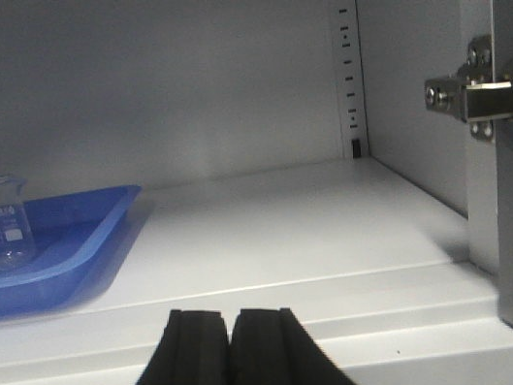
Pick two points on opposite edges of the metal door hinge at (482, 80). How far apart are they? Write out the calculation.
Physical span: about 4.5 cm
Edges: (482, 36), (482, 139)
Apparent span = 139 - 36 = 103 px
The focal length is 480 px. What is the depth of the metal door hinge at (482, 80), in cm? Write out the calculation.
Depth = focal length * physical span / apparent span = 480 * 4.5 / 103 = 21.0 cm
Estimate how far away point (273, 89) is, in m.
0.611
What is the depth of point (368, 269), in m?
0.294
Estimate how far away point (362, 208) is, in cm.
40.7
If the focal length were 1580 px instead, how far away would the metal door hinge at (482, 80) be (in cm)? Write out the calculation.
Depth = focal length * physical span / apparent span = 1580 * 4.5 / 103 = 69.0 cm
